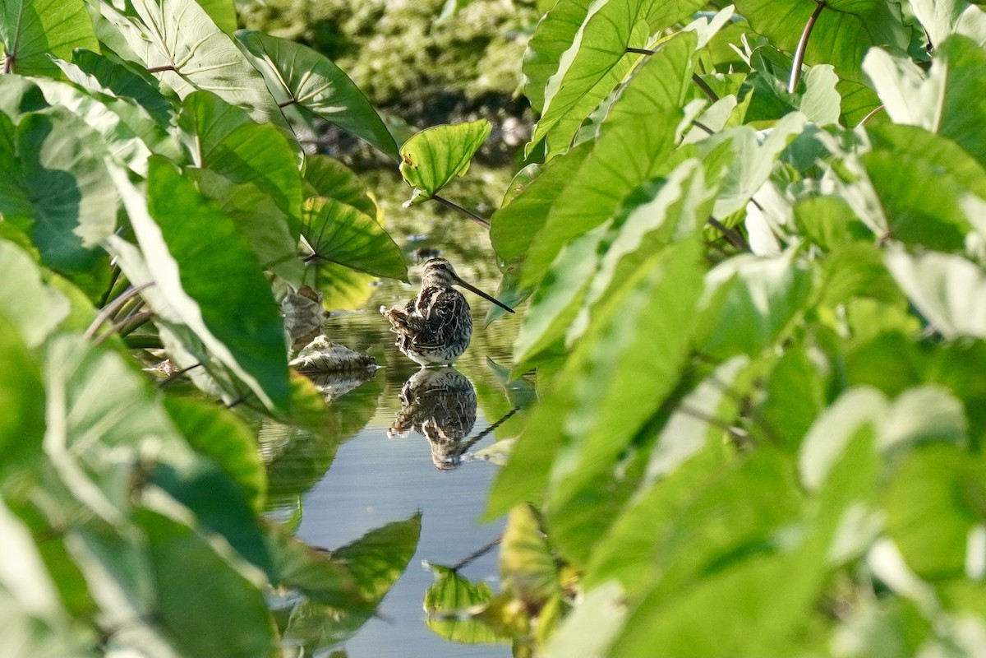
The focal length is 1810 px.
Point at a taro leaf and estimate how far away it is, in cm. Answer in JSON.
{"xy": [606, 376], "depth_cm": 125.7}
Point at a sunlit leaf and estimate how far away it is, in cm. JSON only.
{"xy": [209, 280], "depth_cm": 147.7}
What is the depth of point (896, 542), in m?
1.24
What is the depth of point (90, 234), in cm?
166.1
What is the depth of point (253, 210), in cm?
171.6
